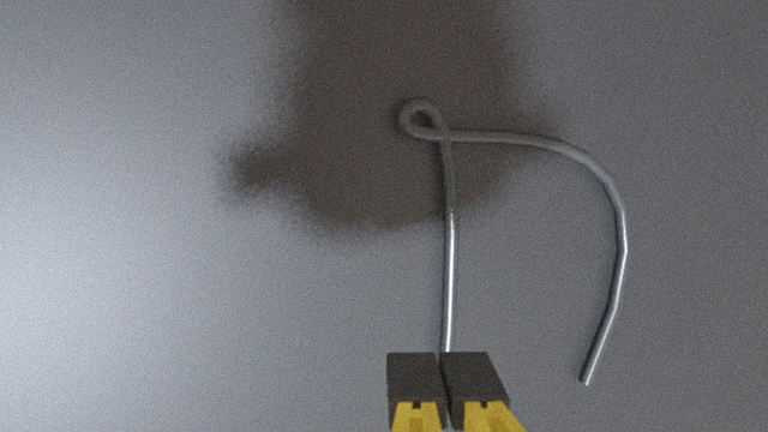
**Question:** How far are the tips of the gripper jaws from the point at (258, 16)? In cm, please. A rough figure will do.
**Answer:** 12

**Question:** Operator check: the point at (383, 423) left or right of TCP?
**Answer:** left

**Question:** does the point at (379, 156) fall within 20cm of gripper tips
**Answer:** Yes

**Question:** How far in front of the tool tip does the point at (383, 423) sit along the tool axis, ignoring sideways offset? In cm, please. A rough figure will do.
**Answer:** 7

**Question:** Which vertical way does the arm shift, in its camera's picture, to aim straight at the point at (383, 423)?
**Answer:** down

